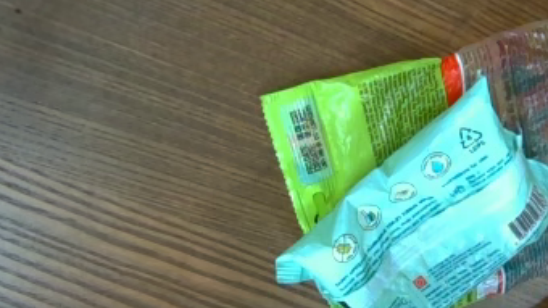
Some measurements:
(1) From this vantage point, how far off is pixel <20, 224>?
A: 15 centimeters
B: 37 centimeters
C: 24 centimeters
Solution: C
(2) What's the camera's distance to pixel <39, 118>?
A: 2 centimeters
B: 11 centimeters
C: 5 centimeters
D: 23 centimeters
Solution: D
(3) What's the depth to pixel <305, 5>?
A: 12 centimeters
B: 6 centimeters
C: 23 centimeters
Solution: C
